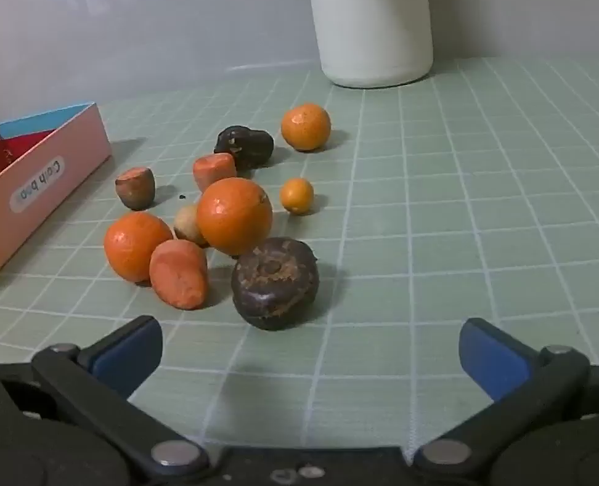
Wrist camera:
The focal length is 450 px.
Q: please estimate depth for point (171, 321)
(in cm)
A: 21.6
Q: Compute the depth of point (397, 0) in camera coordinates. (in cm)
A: 39.9
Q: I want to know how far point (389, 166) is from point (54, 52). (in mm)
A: 625
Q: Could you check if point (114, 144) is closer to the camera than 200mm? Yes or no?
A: no
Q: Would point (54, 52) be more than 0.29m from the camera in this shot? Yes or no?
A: yes
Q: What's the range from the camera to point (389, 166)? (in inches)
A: 12.3
